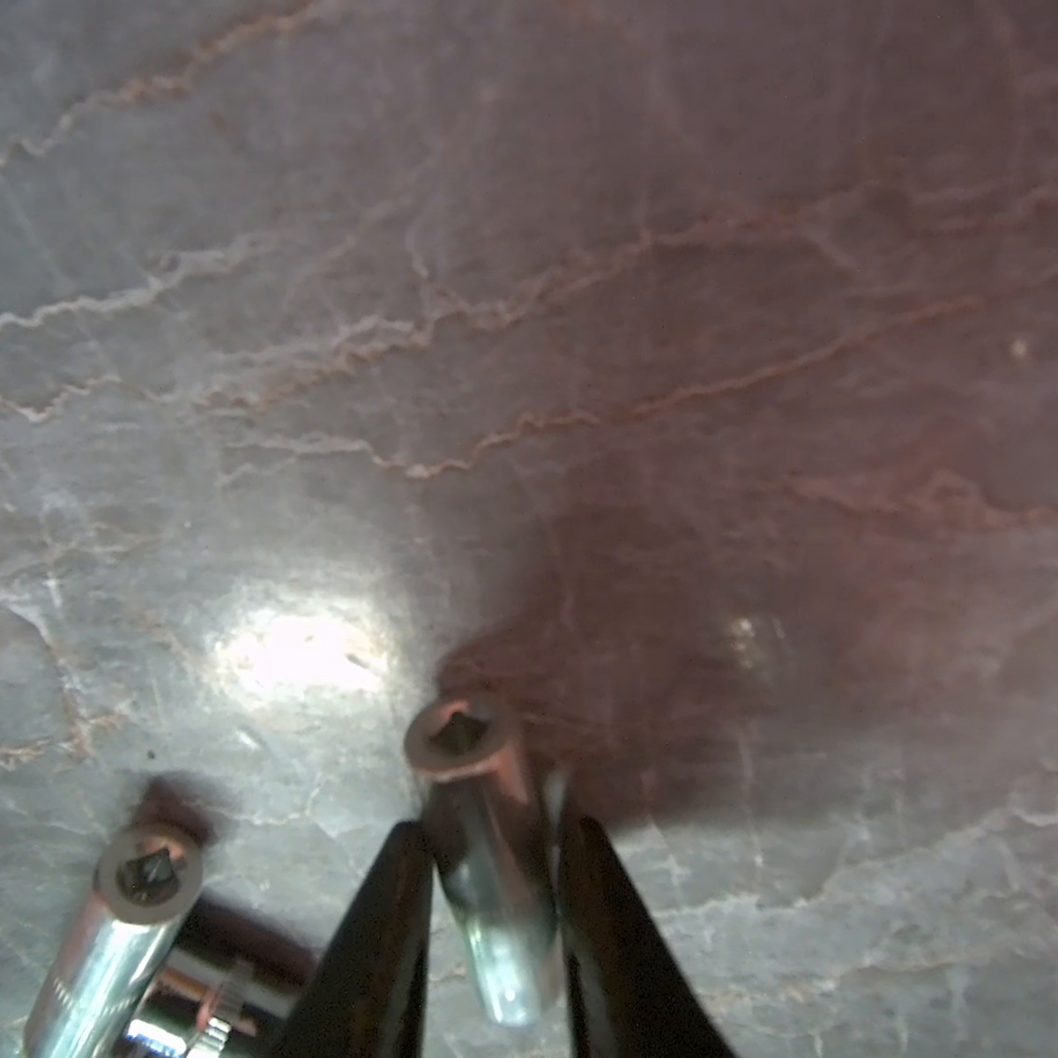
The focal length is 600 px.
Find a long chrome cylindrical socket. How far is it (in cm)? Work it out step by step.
Location: (483, 817)
Edges: (439, 876), (546, 847)
Size in the image = sqrt((546 - 439)**2 + (876 - 847)**2) = 111 px
Physical size ~ 1.6 cm
Distance from the camera = focal length * physical size / size in the image = 600 * 1.6 / 111 = 8.6 cm
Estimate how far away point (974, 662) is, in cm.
8.3
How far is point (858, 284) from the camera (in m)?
0.068
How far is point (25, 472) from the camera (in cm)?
8.5
